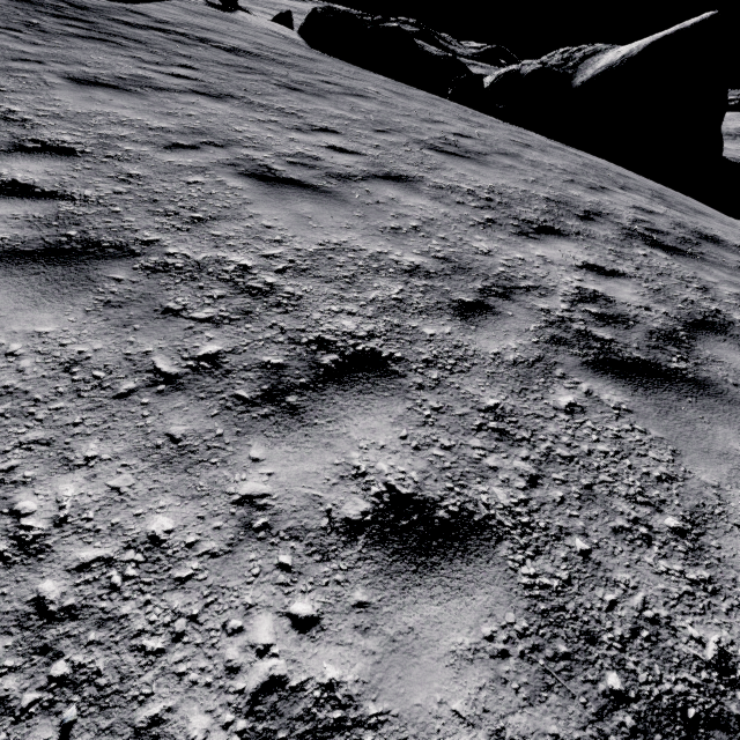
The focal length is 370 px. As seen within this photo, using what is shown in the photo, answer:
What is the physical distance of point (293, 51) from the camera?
1280 centimetres

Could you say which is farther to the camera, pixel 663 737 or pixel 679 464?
pixel 679 464

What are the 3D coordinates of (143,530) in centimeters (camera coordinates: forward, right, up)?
(146, -89, -63)

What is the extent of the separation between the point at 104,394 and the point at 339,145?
5.57 meters

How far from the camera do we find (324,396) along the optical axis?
83.8 inches

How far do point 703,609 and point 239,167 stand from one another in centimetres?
539

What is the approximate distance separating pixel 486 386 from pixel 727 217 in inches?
568

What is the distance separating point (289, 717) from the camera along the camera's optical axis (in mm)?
1158

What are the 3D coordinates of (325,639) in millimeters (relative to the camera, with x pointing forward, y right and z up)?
(1316, -158, -961)

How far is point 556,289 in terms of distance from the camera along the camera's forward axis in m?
3.71

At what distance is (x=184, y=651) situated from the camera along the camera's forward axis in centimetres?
122

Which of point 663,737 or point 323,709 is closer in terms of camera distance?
point 323,709

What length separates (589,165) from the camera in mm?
9609

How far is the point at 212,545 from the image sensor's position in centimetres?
147

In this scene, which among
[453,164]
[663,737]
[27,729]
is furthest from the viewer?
[453,164]

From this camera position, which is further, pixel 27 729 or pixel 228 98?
pixel 228 98

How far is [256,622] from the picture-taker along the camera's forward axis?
4.31 ft

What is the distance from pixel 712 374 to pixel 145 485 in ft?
13.7

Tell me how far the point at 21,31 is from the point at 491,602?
1193 cm

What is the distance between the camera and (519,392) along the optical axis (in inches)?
97.5

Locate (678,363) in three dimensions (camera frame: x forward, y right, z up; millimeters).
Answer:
(3129, 2606, 54)

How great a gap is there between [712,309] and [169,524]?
18.3ft

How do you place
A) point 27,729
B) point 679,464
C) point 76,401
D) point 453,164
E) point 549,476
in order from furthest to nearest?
point 453,164, point 679,464, point 549,476, point 76,401, point 27,729
